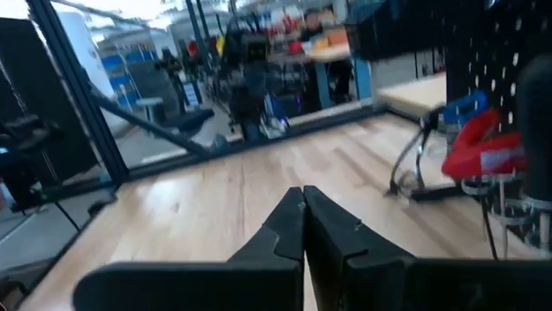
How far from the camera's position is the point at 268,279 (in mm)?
35

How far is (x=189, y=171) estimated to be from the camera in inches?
24.32

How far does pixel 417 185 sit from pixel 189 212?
1.139ft

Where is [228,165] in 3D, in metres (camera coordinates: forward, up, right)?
(0.603, -0.021, -0.100)

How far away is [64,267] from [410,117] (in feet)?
2.22

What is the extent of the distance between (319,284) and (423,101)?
673 mm

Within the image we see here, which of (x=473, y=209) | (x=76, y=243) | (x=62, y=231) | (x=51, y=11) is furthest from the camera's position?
(x=51, y=11)

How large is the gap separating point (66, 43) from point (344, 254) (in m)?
0.77

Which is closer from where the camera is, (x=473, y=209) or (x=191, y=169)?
(x=473, y=209)

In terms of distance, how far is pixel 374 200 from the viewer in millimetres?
392

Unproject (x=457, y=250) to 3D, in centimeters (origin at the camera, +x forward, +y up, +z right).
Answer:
(28.7, -9.5, 18.1)

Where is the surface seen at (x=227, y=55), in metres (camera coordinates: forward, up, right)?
(0.551, 0.193, -0.094)

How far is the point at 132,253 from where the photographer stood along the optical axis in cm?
39.9

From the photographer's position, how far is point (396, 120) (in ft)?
2.06

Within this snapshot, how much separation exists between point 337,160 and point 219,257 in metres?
0.27

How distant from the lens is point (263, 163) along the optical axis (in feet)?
1.90

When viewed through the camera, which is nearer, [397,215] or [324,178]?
[397,215]

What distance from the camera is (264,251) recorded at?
6.2cm

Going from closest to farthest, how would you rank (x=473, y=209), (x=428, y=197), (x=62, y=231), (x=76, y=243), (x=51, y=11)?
1. (x=473, y=209)
2. (x=428, y=197)
3. (x=76, y=243)
4. (x=62, y=231)
5. (x=51, y=11)

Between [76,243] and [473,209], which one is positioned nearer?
[473,209]

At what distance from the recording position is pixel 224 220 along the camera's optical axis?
42.4 cm

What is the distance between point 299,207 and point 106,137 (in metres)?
0.74

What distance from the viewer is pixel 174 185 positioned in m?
0.57
